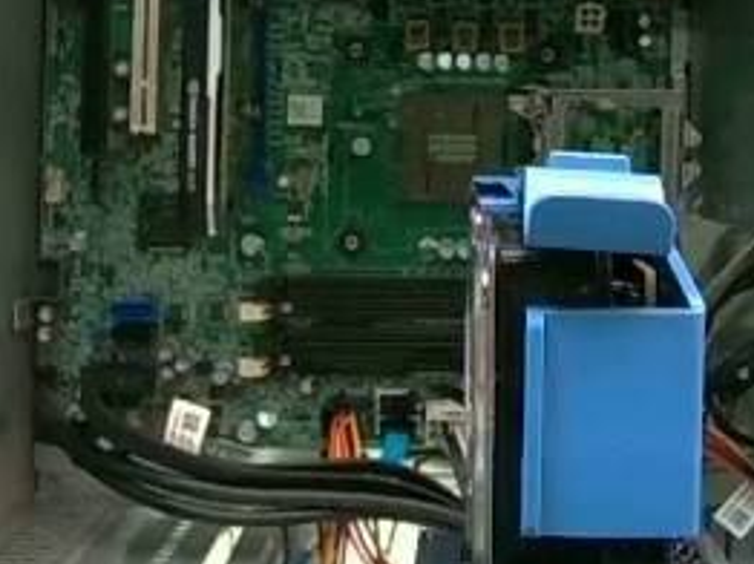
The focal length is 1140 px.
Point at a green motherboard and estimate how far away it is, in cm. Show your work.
Location: (318, 18)
Opposite edges: (43, 114), (682, 130)
Span in the image = √((682 − 43)² + (130 − 114)²) = 639 px
Actual span ≈ 24.5 cm
Depth = focal length × actual span ÷ span in the image = 1140 × 24.5 ÷ 639 = 43.7 cm
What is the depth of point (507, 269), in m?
0.127
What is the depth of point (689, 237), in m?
0.460
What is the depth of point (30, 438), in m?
0.432
